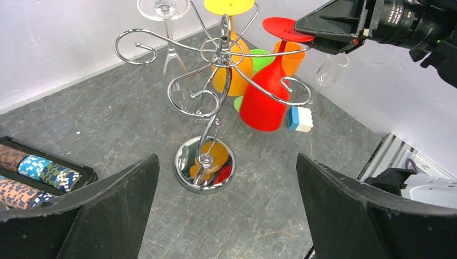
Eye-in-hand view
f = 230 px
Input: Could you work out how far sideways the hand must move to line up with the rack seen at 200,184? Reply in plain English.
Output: The side offset from the fingertips to the rack seen at 200,184 works out to 0.07 m to the left.
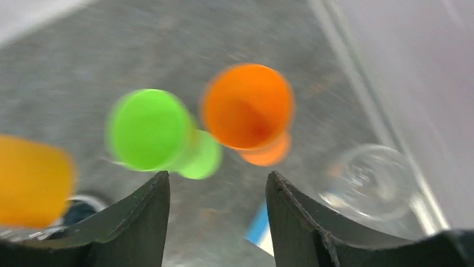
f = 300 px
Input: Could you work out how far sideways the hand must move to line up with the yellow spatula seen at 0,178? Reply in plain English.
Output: The side offset from the fingertips to the yellow spatula seen at 0,178 works out to 0.17 m to the left.
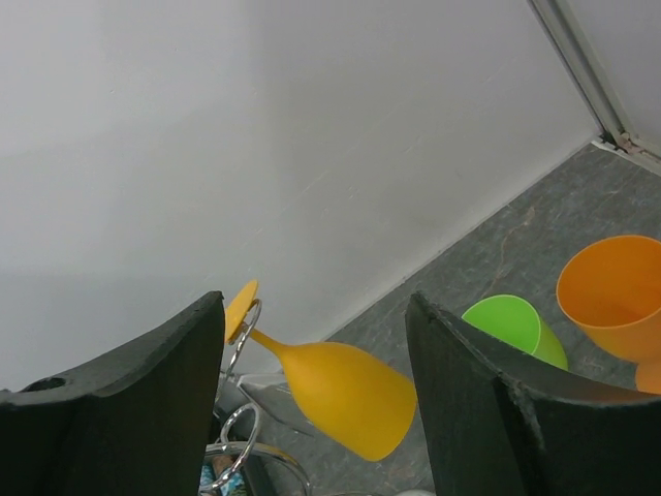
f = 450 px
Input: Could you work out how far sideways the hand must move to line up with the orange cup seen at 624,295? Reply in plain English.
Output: The side offset from the fingertips to the orange cup seen at 624,295 works out to 0.26 m to the right.
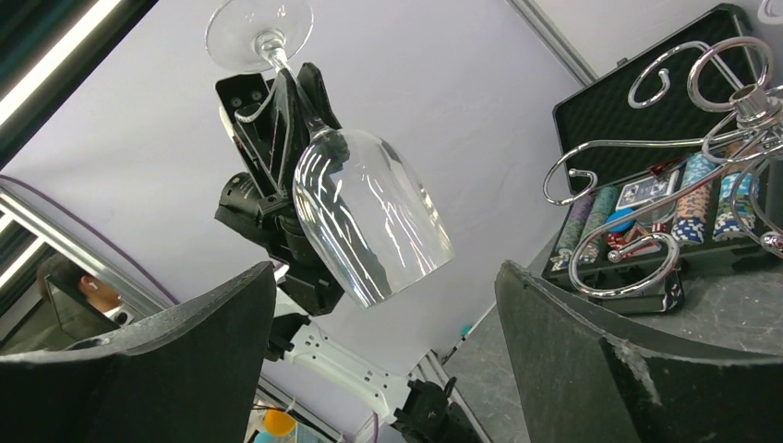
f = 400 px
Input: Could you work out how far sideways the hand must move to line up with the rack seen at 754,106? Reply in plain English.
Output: The side offset from the fingertips to the rack seen at 754,106 works out to 0.18 m to the right.
